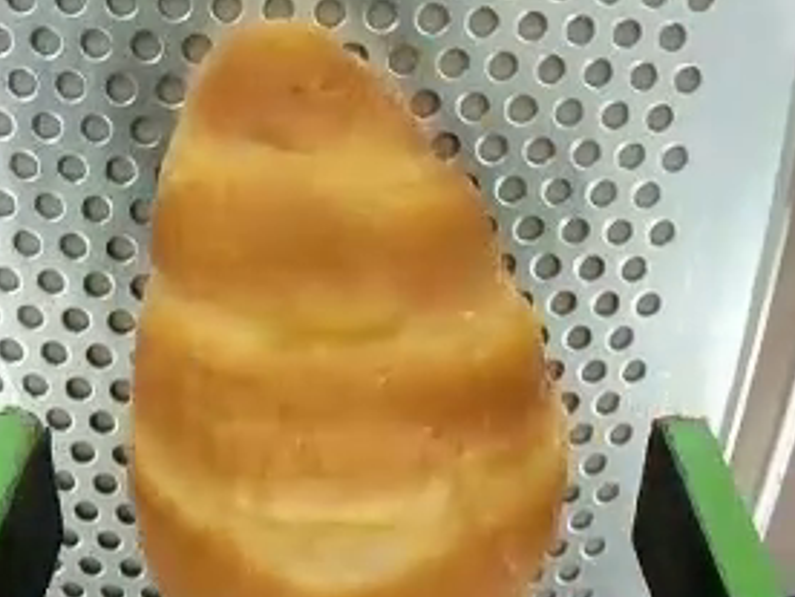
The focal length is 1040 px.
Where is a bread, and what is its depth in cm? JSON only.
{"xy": [338, 419], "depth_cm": 13.4}
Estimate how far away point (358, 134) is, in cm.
13.8
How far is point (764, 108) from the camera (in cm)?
17.1
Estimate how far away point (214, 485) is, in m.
0.137
